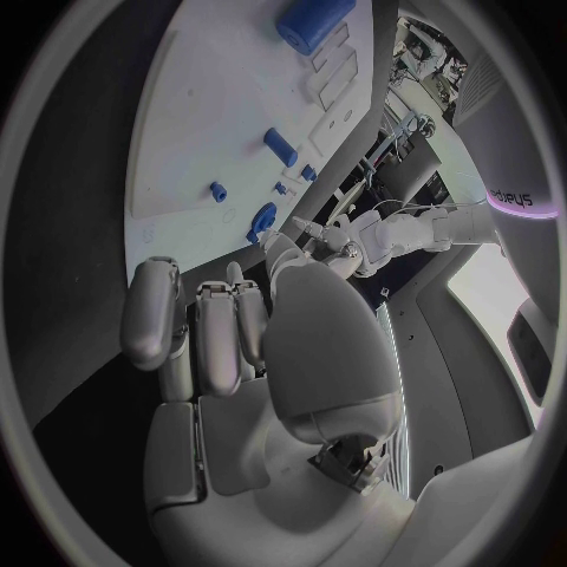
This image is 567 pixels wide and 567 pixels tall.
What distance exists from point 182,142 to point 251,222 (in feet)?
0.69

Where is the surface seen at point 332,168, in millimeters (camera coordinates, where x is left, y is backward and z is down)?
(-159, -416, -276)

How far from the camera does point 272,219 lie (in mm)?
314

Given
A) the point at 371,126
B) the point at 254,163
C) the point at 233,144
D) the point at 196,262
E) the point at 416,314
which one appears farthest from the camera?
the point at 416,314

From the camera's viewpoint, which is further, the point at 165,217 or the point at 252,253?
the point at 252,253

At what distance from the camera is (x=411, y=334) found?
1569 mm

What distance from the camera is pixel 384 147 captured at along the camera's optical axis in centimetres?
100.6

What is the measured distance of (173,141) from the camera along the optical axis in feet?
0.24

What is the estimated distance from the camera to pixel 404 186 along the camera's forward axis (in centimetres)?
107.0

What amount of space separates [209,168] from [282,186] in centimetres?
16.4

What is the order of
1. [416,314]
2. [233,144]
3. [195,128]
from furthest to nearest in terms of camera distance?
[416,314] > [233,144] > [195,128]

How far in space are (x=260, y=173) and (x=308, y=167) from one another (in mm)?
129

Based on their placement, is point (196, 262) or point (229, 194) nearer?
point (229, 194)

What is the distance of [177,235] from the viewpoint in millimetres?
159

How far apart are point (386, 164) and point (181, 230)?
70.52 inches

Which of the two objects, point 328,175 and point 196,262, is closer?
point 196,262

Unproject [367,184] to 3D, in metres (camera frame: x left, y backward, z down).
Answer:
(-0.871, -1.312, -0.773)

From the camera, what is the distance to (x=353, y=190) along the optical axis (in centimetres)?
155.3

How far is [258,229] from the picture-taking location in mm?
305

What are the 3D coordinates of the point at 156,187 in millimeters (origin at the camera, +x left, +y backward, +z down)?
(89, -87, -56)

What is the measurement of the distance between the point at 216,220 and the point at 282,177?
0.13m

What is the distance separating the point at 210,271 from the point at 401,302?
2671 millimetres

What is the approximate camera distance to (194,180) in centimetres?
11.3
